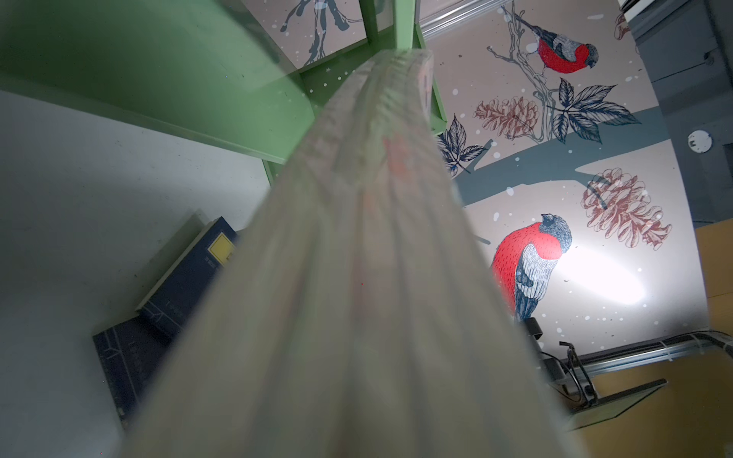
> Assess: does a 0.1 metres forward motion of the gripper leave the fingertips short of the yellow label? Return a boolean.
true
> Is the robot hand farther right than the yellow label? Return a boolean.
true
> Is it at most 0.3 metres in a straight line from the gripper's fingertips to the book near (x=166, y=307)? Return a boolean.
true
